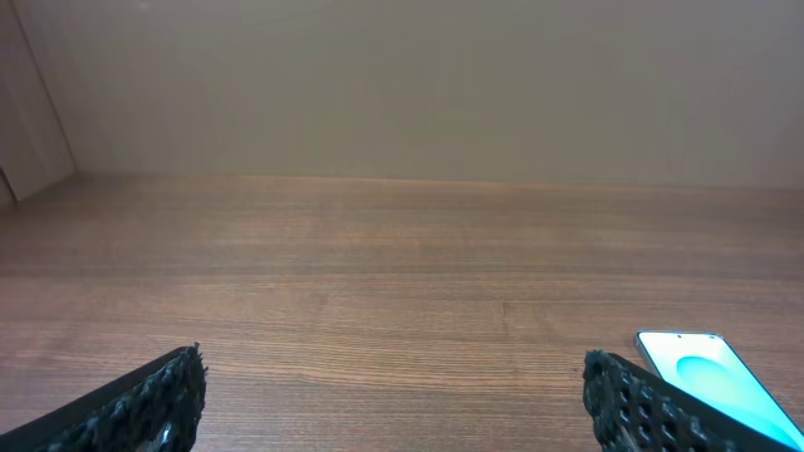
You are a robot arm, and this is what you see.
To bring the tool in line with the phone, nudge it right.
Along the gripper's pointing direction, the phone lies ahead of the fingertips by 166 mm.
